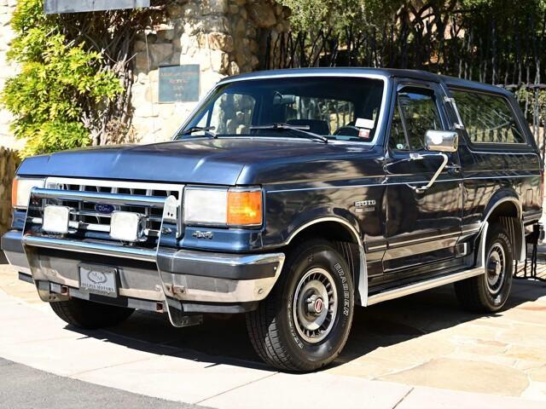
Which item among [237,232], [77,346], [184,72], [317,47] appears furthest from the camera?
[317,47]

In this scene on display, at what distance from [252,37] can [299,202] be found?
22.8 ft

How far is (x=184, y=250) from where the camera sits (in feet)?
15.4

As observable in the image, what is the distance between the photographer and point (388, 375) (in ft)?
16.7

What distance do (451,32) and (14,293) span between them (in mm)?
6582

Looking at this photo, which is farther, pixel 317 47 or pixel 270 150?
pixel 317 47

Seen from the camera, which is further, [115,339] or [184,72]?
[184,72]

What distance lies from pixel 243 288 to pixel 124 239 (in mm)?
820

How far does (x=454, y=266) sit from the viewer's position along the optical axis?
21.5ft

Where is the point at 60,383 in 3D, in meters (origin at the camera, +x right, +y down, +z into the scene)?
(-1.20, 1.01, 4.77)

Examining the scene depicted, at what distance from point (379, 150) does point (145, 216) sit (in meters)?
1.72

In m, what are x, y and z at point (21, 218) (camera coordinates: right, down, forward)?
(-1.67, 0.09, 5.59)

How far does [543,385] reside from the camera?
4969 millimetres

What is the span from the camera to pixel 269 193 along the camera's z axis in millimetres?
4684

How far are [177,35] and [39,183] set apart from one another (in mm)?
5724

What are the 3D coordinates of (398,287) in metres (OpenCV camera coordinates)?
(0.87, 0.58, 5.83)

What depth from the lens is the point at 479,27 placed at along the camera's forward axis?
11539 millimetres

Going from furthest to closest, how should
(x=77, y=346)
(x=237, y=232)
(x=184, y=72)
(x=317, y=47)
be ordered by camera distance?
1. (x=317, y=47)
2. (x=184, y=72)
3. (x=77, y=346)
4. (x=237, y=232)

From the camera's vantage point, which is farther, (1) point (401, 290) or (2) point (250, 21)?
(2) point (250, 21)

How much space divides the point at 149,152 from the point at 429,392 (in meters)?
2.15

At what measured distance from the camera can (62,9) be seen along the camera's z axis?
11.1m

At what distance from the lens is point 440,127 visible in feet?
21.5

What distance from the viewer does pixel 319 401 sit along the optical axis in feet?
14.7
